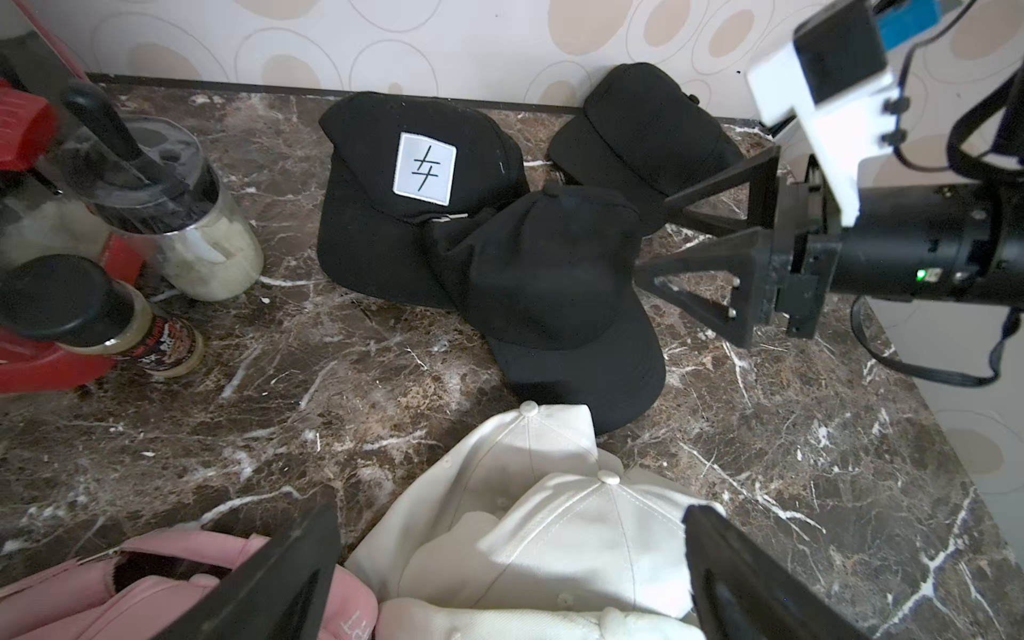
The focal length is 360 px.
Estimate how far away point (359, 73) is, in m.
0.416
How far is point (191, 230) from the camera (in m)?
0.219
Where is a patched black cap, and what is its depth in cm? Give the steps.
Location: (424, 161)
Endpoints: (408, 303), (430, 99)
Size in pixels = sqrt((430 - 408)**2 + (303 - 99)**2) = 205 px
True size ~ 17.3 cm
Depth = focal length * true size / size in pixels = 360 * 17.3 / 205 = 30.4 cm
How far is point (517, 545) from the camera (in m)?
0.203
